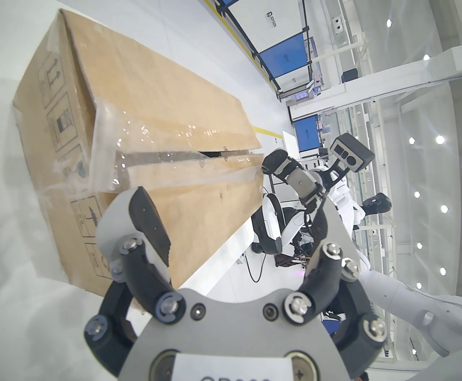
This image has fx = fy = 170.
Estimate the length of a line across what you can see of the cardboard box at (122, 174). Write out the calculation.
Actual span: about 28.2 cm
Edges: (68, 276), (181, 66)
Apparent span = sqrt((181 - 68)^2 + (276 - 66)^2) = 238 px
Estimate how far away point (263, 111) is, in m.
3.502
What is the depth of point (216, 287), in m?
1.414
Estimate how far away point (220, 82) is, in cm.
207.3
